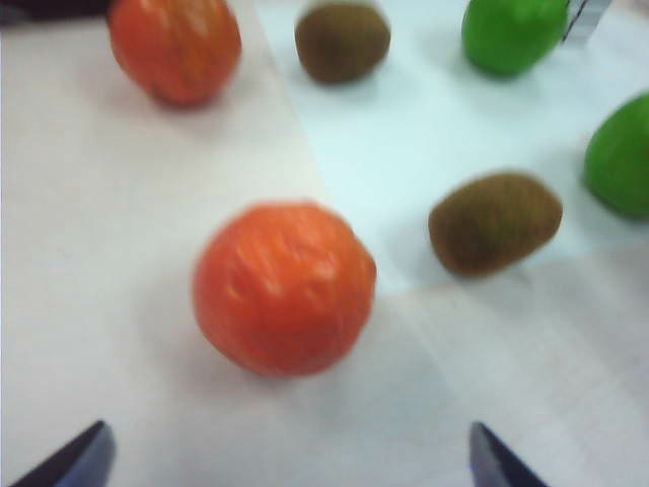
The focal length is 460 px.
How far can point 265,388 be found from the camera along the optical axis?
8.10 inches

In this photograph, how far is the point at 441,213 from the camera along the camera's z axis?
0.241 m

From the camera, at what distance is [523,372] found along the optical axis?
23.1 centimetres

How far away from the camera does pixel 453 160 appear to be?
31.8 cm

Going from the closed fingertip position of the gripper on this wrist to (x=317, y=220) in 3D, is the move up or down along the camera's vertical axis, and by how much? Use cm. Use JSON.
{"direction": "up", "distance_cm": 4.7}

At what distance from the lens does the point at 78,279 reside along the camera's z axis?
0.222m

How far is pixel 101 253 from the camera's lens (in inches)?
9.16

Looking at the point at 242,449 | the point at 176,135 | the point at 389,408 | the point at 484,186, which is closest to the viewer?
the point at 242,449

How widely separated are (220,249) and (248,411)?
0.075 meters

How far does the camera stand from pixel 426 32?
0.416 m

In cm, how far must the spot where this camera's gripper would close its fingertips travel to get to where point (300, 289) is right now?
7.0

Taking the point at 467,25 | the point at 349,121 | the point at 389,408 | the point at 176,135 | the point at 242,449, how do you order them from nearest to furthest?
the point at 242,449 < the point at 389,408 < the point at 176,135 < the point at 349,121 < the point at 467,25

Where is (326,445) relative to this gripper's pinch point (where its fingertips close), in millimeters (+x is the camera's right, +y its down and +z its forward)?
(6, 47, 101)

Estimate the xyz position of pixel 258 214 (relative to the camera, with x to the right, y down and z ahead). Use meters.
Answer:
(-0.030, -0.012, 0.181)

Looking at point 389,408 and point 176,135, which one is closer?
point 389,408

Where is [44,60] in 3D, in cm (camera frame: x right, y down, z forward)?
(-19.6, -12.5, 31.4)

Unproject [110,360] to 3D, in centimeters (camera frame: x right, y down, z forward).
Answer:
(-9.7, 5.1, 20.2)

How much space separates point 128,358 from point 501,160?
26.6 centimetres

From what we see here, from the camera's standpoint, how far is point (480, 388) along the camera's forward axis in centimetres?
22.3

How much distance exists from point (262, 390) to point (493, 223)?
0.133 m

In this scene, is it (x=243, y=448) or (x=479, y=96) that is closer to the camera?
(x=243, y=448)

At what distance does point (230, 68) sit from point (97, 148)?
9.4 cm

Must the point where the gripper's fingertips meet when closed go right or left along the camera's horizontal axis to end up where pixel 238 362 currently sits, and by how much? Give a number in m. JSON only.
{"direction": "left", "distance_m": 0.027}

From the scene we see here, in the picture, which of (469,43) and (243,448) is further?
(469,43)

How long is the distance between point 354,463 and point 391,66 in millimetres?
301

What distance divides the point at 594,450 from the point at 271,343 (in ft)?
0.535

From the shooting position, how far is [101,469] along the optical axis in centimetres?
8.9
